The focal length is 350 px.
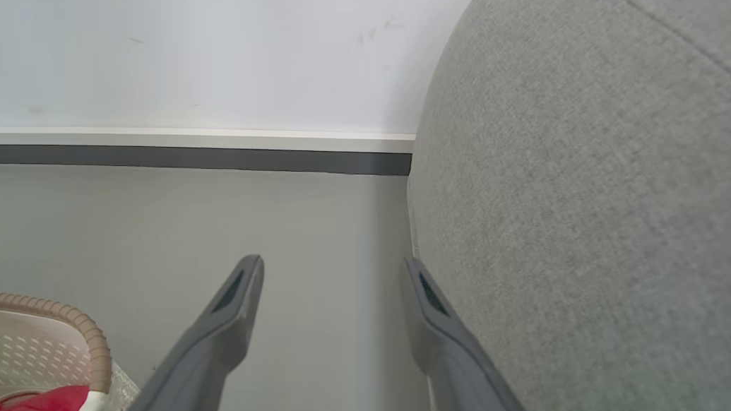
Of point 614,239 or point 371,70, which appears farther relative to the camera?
point 371,70

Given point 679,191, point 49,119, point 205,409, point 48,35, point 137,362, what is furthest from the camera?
point 49,119

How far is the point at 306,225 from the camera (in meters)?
0.468

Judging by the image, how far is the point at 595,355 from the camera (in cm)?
9.3

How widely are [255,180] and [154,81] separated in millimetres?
183

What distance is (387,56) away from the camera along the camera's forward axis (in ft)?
1.442

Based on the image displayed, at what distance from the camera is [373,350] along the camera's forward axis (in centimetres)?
35.9

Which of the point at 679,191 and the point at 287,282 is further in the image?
the point at 287,282

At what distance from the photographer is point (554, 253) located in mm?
118

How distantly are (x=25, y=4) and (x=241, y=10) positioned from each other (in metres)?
0.258

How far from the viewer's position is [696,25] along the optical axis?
11.6 cm

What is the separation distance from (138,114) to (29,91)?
15.6 cm

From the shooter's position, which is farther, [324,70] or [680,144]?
[324,70]

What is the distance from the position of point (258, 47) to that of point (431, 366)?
44.0cm

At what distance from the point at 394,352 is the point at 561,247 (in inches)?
11.24

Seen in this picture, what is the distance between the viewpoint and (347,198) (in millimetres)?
512

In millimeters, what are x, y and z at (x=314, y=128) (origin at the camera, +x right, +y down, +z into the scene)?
(-75, -109, 507)

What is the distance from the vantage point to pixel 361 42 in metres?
0.428

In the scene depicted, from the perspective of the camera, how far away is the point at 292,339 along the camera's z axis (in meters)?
0.357

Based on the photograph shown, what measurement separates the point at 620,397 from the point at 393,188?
456 mm

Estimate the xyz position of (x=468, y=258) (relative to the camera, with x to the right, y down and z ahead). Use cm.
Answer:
(5.0, 2.6, 17.3)

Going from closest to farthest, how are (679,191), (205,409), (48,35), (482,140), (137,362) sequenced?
(205,409), (679,191), (482,140), (137,362), (48,35)

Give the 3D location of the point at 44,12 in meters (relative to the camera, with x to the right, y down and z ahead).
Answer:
(-0.378, -0.231, 0.382)
